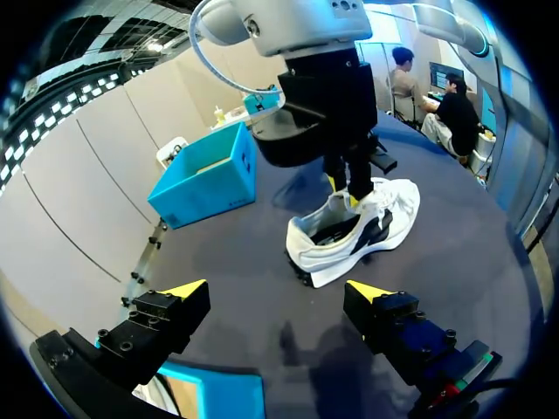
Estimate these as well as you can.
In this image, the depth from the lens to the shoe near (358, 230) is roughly 24.1 cm.
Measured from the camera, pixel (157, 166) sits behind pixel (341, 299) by 175.5 cm.
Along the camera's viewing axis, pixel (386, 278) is 25.3 cm out.
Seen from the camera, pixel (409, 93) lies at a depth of 117.9 cm.
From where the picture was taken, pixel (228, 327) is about 27.8 cm away.
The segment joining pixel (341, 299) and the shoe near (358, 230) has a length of 11.5 cm.
